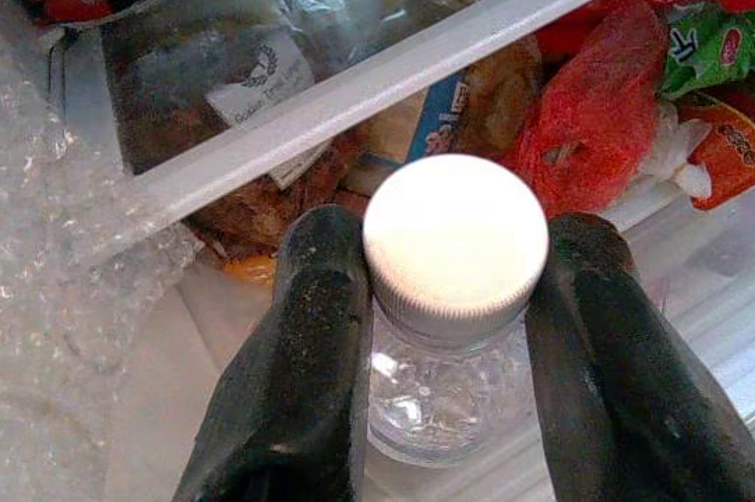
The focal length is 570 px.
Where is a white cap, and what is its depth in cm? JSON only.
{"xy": [454, 226], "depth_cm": 8.7}
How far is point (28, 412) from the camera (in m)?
0.145
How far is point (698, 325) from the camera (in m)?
0.655
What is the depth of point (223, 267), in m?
0.380
